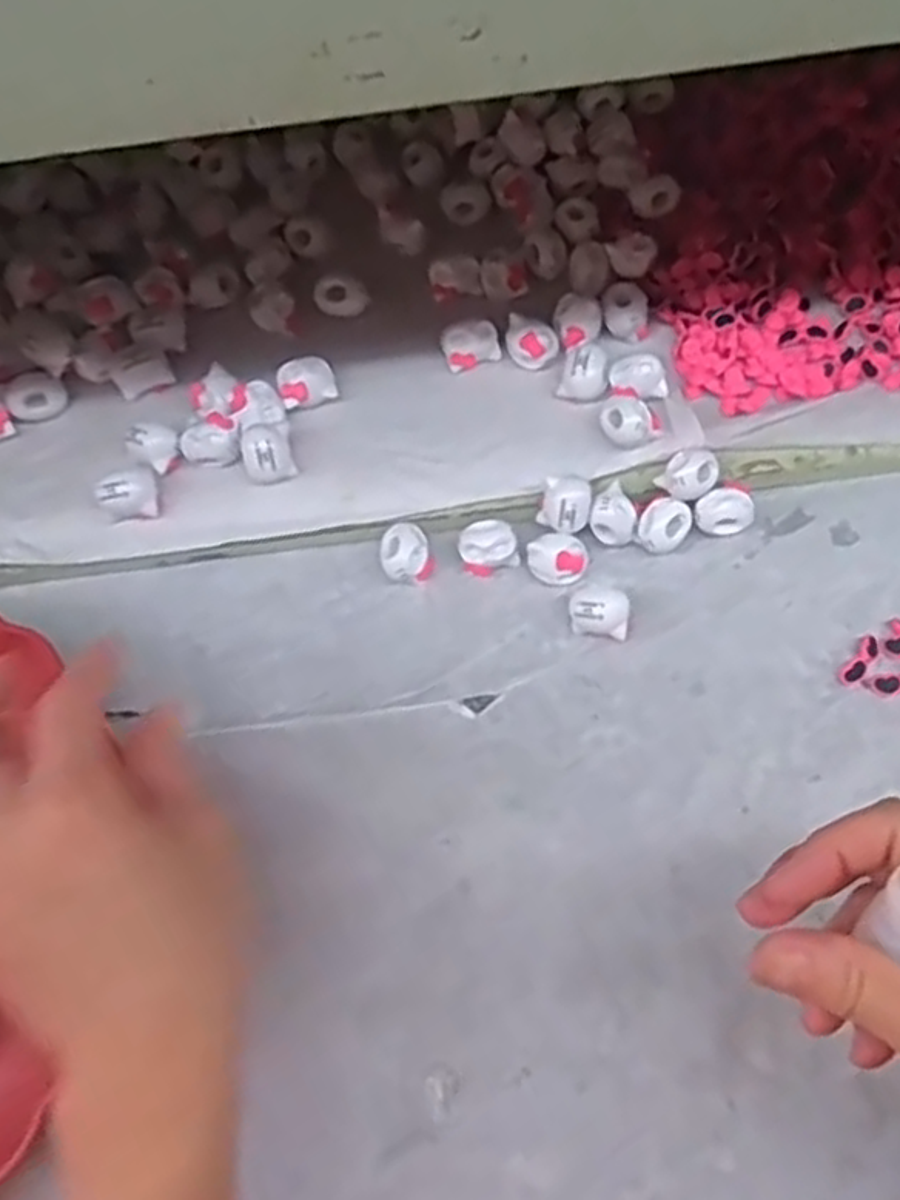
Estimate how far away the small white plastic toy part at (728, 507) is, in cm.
44.1
